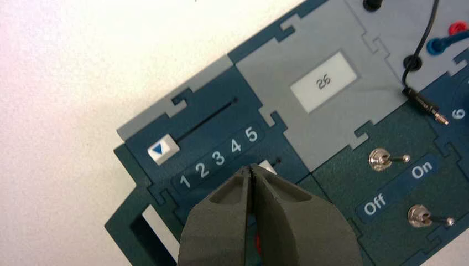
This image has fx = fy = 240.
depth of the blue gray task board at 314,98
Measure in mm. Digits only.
183
